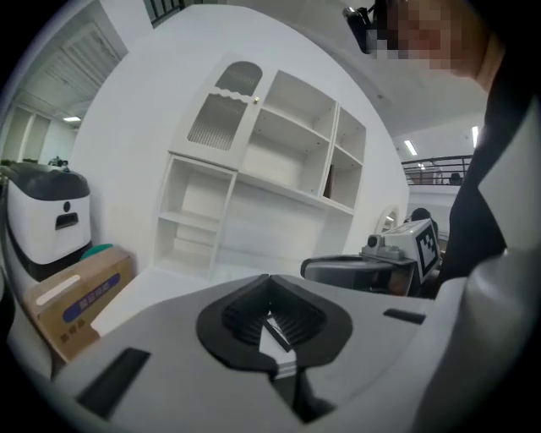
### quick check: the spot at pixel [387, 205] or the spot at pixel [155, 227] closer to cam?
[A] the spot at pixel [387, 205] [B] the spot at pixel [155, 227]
[B] the spot at pixel [155, 227]

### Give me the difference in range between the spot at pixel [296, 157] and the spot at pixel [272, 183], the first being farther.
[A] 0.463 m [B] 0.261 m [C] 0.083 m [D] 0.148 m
[B] 0.261 m

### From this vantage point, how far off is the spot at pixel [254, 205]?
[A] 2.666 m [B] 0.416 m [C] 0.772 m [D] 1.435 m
[C] 0.772 m

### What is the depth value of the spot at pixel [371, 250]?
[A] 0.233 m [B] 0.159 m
[B] 0.159 m

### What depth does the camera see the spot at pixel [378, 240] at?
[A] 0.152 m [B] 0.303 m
[A] 0.152 m

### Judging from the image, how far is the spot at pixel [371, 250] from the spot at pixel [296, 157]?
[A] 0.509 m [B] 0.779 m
[B] 0.779 m

